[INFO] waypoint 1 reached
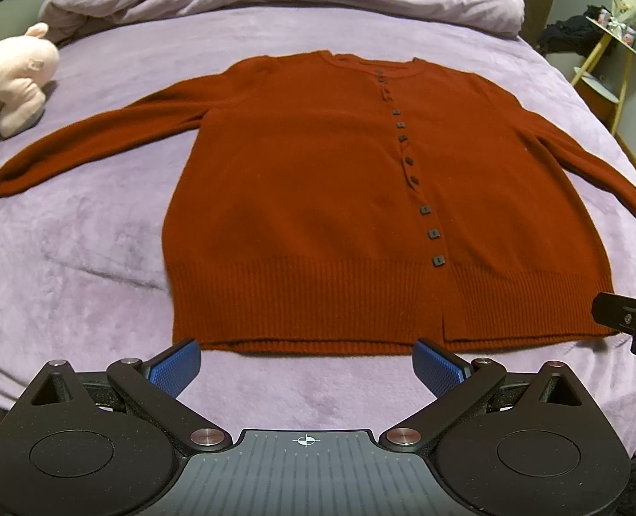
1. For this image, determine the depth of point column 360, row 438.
61 mm
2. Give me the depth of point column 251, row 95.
416 mm
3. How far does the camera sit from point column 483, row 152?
373 mm
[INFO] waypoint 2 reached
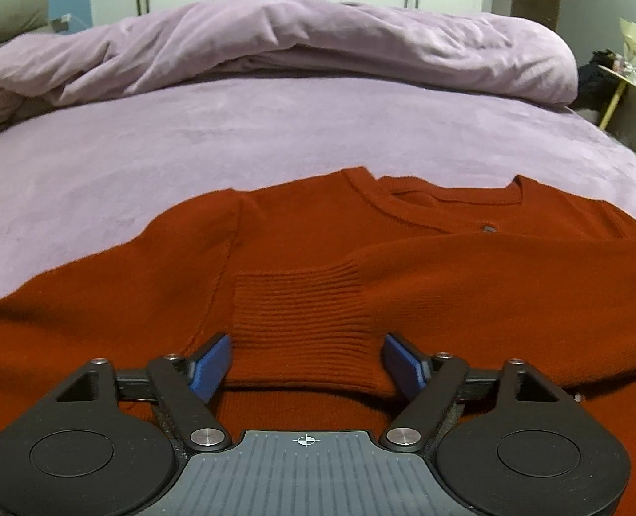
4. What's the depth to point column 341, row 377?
141 mm
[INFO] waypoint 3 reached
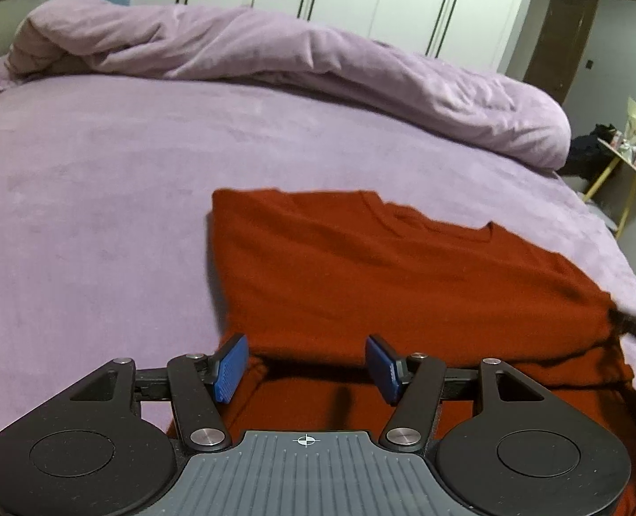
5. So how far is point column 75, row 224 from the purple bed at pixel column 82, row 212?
20 mm
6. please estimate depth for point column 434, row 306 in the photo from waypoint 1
254 mm
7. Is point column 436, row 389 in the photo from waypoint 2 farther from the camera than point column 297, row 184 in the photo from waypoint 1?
no
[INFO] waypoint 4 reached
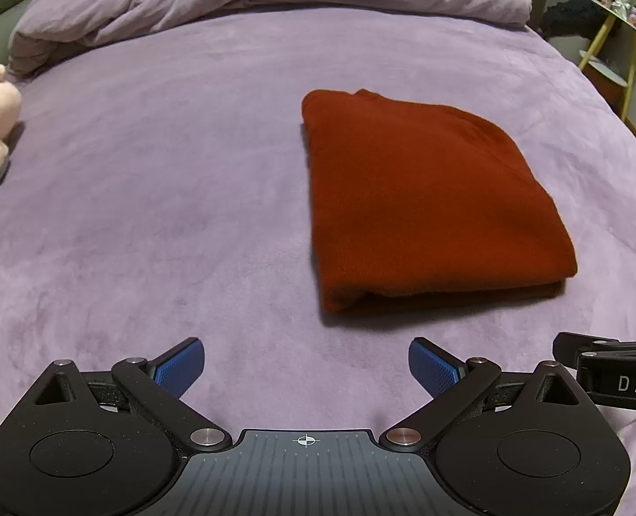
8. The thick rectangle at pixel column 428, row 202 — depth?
237 mm
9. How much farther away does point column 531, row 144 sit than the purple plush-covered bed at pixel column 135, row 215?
55 mm
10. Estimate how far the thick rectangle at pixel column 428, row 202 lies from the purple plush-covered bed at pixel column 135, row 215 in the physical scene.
276 mm
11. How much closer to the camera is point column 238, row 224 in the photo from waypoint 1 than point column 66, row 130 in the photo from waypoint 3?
78 mm
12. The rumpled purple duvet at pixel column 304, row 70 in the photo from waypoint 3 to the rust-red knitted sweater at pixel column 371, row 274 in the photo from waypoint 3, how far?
572 mm
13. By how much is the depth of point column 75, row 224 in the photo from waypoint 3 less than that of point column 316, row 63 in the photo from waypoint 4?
228 mm
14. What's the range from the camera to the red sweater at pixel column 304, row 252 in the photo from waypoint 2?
202 mm
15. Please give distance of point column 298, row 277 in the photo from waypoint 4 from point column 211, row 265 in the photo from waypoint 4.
74 mm
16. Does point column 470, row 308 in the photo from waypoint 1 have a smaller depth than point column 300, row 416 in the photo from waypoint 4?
no
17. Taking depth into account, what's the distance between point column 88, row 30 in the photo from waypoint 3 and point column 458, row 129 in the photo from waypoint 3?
917 mm
